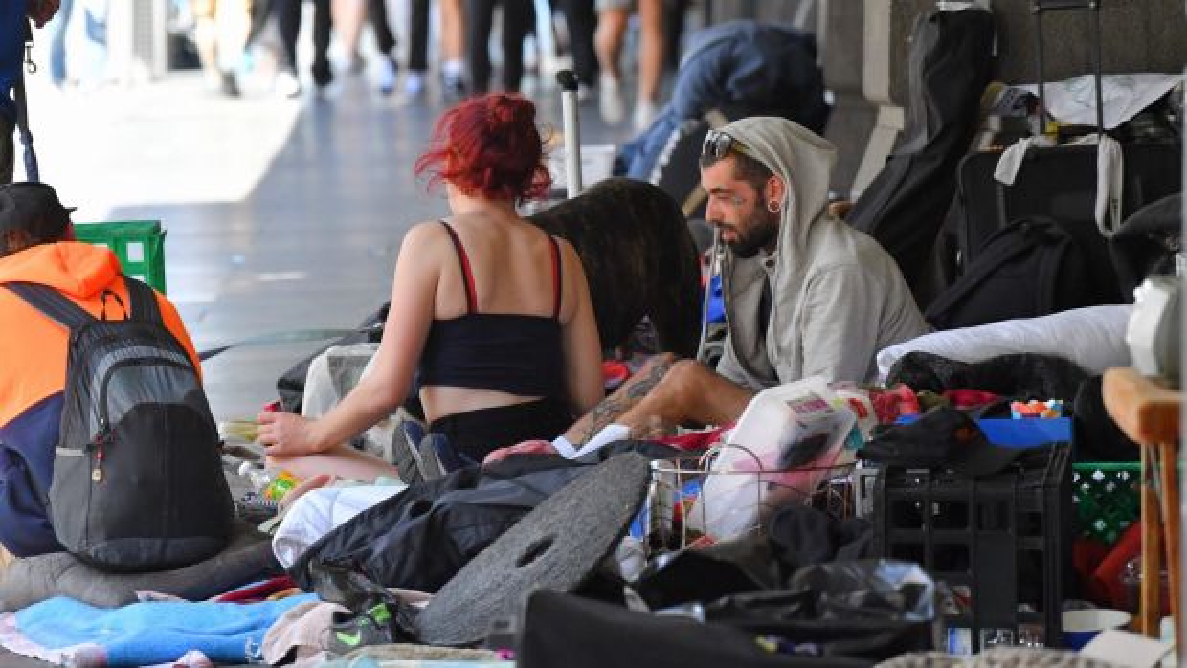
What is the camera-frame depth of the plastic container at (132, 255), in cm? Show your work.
Edges: (75, 232), (166, 232)
Real size across the view: about 27.5 cm
Size in pixels = 166 - 75 = 91 px
Focal length: about 5050 px
Depth = focal length * real size / size in pixels = 5050 * 27.5 / 91 = 1526.1 cm
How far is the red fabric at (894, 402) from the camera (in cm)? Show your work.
Edges: (873, 409), (917, 395)
Real size across the view: about 10.5 cm
Size in pixels = sqrt((917 - 873)^2 + (409 - 395)^2) = 46 px
Depth = focal length * real size / size in pixels = 5050 * 10.5 / 46 = 1152.7 cm
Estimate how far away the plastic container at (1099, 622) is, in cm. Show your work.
Edges: (1061, 628), (1132, 622)
Real size across the view: about 13.8 cm
Size in pixels = sqrt((1132 - 1061)^2 + (628 - 622)^2) = 71 px
Depth = focal length * real size / size in pixels = 5050 * 13.8 / 71 = 981.5 cm
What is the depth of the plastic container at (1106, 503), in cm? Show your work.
Edges: (1106, 462), (1106, 543)
Real size across the view: about 17.1 cm
Size in pixels = 543 - 462 = 81 px
Depth = focal length * real size / size in pixels = 5050 * 17.1 / 81 = 1066.1 cm
